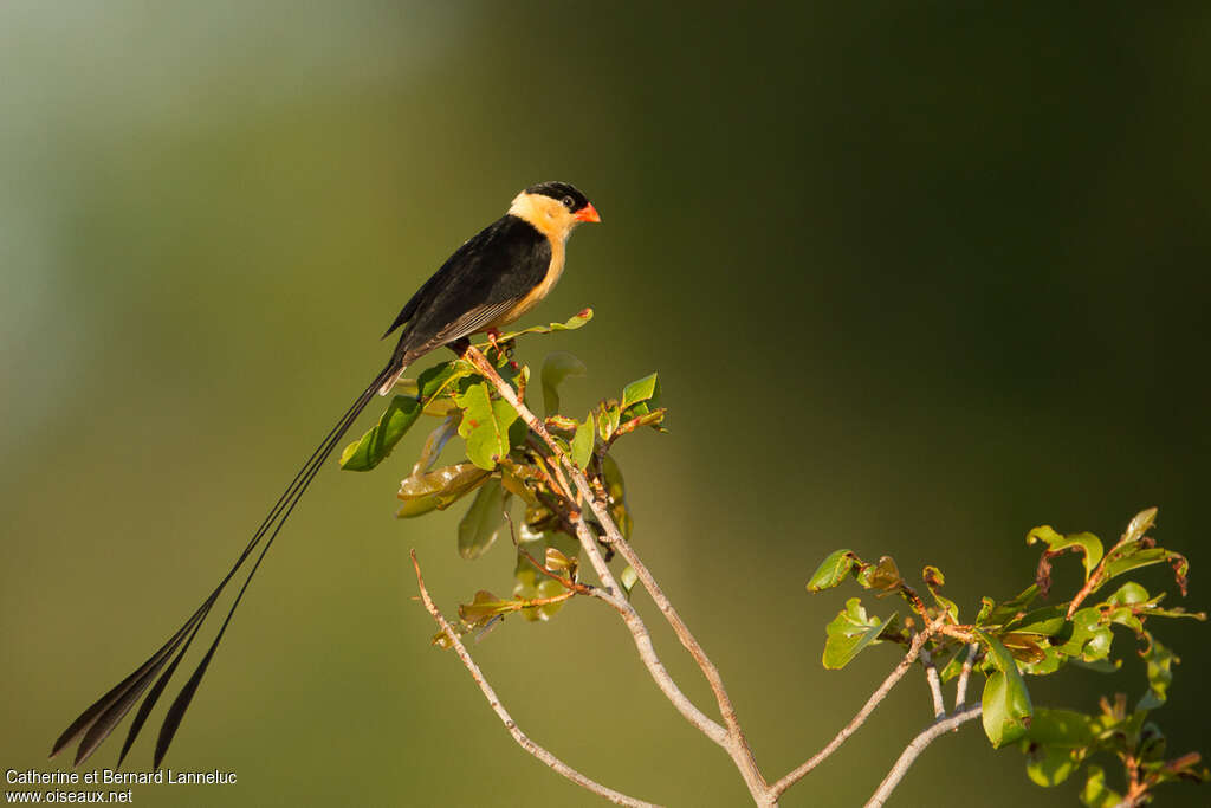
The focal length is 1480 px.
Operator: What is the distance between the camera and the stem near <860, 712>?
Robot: 23 inches
